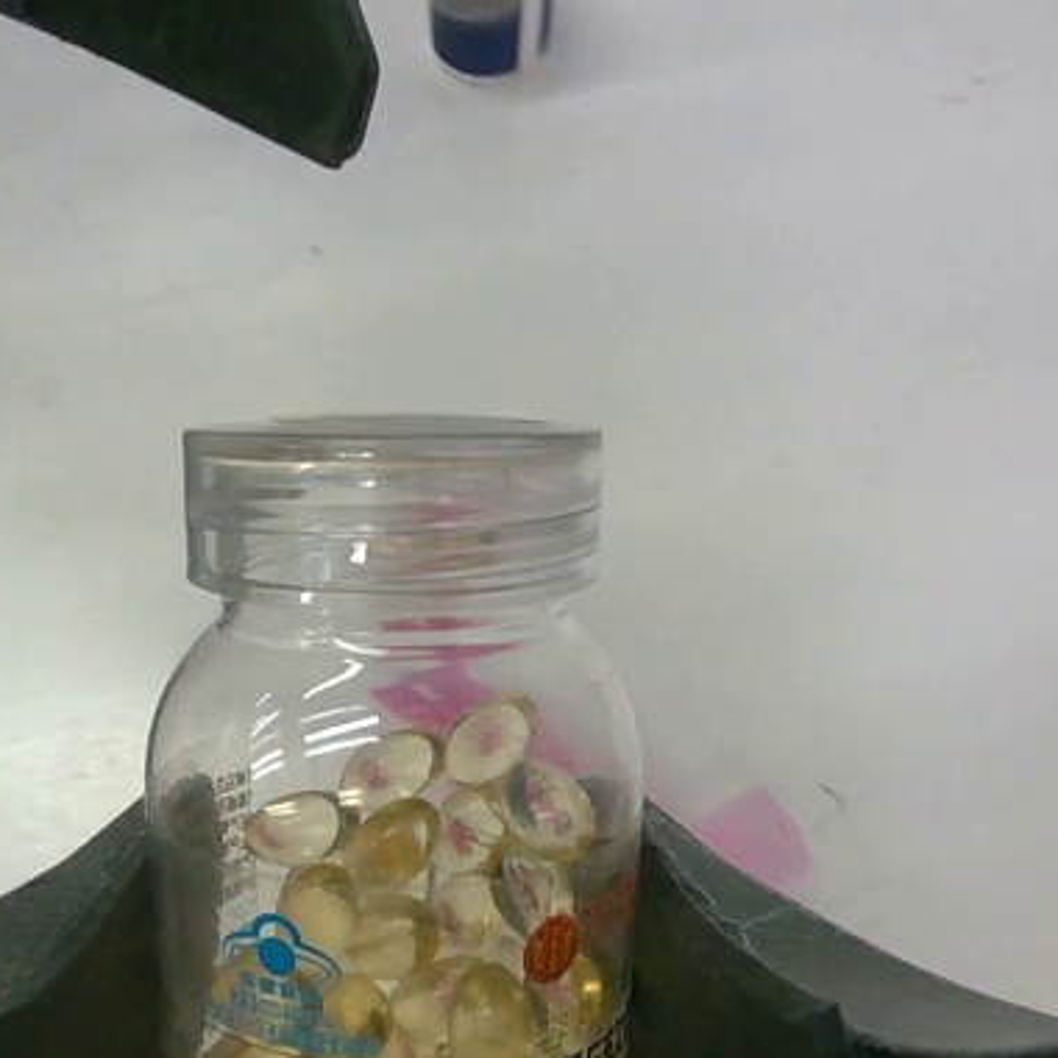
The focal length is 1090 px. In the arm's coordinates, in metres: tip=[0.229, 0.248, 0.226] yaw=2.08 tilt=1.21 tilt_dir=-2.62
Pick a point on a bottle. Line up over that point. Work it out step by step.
Bottle: at (396, 758)
Spot straight below the gripper: (398, 794)
Error right in the image ≈ 0.003 m
Error up in the image ≈ -0.010 m, ignoring height (the point only appears above the landing spot because of the viewpoint)
Image right, in the arm's axes = (cos(yaw), sin(yaw)) = (cos(2.08), sin(2.08)) = (-0.487, 0.873)
Image up, in the arm's axes = (-sin(yaw), cos(yaw)) = (-0.873, -0.487)
Move = error right * image right + error up * image up = 0.003 * (-0.487, 0.873) + (-0.010) * (-0.873, -0.487) = (0.007, 0.007) m
Goal = tip + move = (0.229, 0.248) + (0.007, 0.007) = (0.236, 0.255) m
Distance to move = sqrt(0.007^2 + 0.007^2) = 0.010 m
Lined up to begin with (within 0.02 m)? 0.010 < 0.02, so yes
